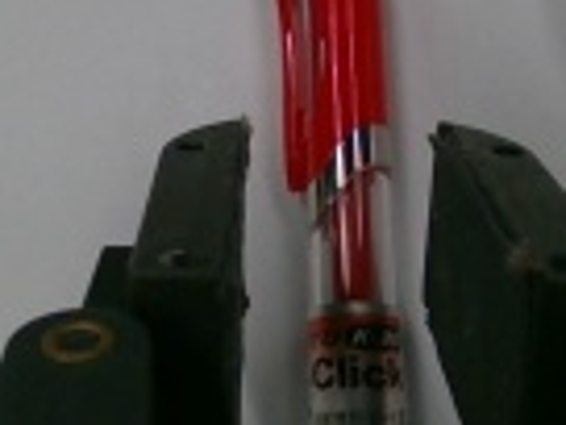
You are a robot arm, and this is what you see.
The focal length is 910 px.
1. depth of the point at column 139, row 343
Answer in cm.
6.9cm
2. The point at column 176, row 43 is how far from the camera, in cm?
13.6cm
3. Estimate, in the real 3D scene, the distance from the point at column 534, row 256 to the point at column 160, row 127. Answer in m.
0.072m
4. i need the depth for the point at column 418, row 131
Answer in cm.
12.9cm
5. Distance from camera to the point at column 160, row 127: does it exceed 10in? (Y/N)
N
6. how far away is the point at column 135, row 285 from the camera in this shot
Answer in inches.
2.8in
